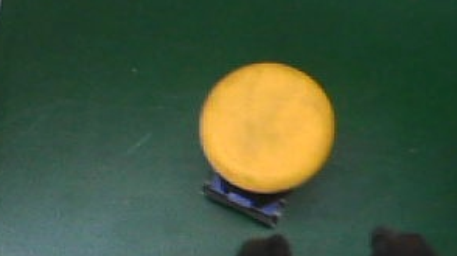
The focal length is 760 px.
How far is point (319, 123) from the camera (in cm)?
23.8
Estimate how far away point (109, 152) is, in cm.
28.1
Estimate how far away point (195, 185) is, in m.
0.282
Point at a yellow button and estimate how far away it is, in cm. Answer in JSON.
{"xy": [266, 123], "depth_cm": 23.6}
